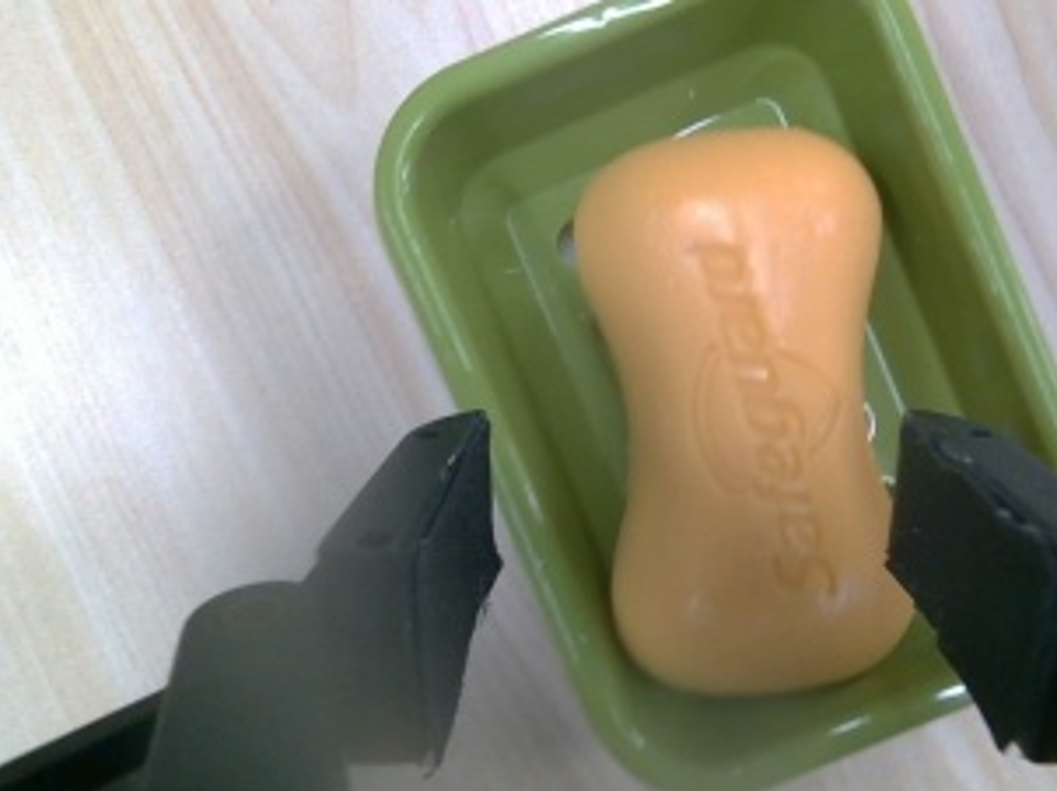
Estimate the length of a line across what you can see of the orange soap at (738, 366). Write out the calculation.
True size ≈ 9.1 cm
Endpoints: (721, 135), (764, 689)
Apparent size = √((764 - 721)² + (689 - 135)²) = 556 px
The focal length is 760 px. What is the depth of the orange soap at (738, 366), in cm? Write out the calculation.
Depth = focal length × true size / apparent size = 760 × 9.1 / 556 = 12.4 cm
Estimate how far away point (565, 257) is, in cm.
15.0
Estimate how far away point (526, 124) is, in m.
0.138
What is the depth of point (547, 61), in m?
0.126
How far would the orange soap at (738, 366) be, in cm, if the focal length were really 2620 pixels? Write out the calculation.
Depth = focal length × true size / apparent size = 2620 × 9.1 / 556 = 42.9 cm
